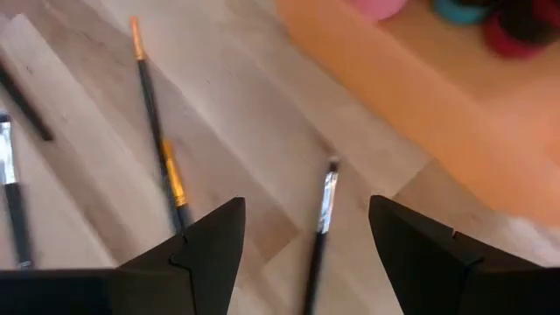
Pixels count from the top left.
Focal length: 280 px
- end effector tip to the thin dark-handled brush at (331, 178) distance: 46 millimetres
